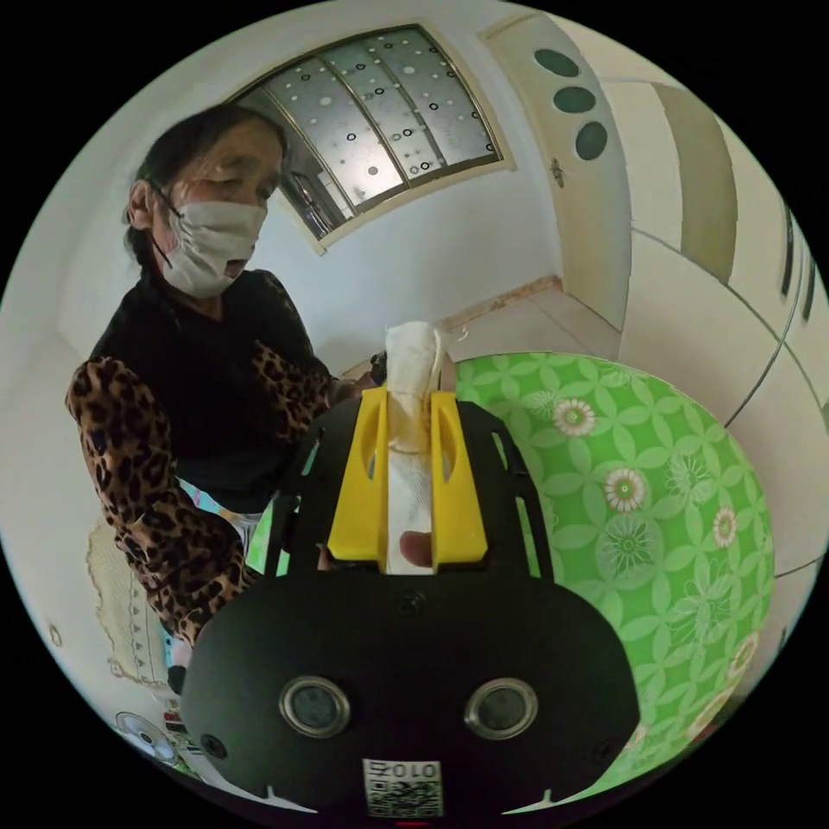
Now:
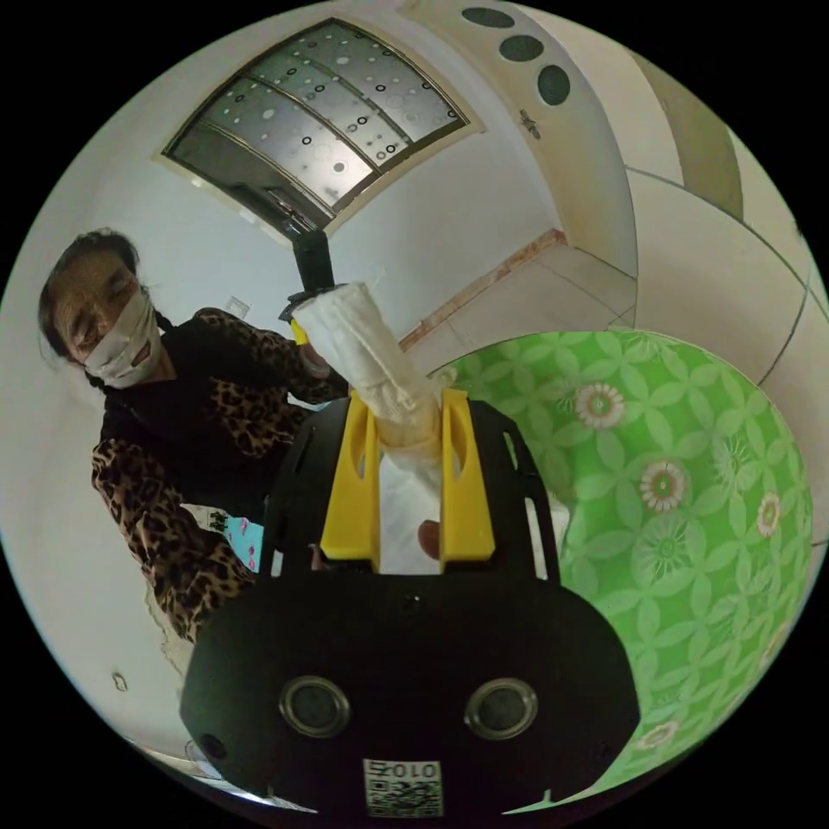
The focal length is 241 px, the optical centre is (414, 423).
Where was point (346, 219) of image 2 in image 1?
[365, 222]
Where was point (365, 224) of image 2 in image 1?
[382, 231]
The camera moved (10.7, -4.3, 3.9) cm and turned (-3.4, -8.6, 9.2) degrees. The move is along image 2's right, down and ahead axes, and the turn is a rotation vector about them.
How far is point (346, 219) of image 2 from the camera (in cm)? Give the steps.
Same point in image 1: (365, 222)
Lens distortion: too large to triangulate
Estimated depth ≈ 143.2 cm
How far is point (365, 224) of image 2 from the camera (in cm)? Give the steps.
Same point in image 1: (382, 231)
Lens distortion: too large to triangulate
Estimated depth ≈ 148.0 cm
